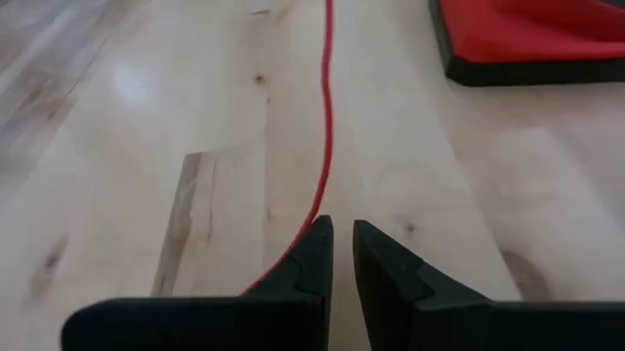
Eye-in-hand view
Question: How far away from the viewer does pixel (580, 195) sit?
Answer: 4.8 inches

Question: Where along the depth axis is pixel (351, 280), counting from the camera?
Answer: 4.5 inches

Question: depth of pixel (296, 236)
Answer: 5.0 inches

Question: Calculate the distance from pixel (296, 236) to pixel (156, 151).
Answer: 3.8 inches

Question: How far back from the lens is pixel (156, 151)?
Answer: 6.7 inches

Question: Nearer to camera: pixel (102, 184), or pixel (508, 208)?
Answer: Pixel (508, 208)

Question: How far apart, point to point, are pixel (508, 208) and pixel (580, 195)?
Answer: 1.1 inches

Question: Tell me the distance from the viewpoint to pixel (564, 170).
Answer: 5.1 inches

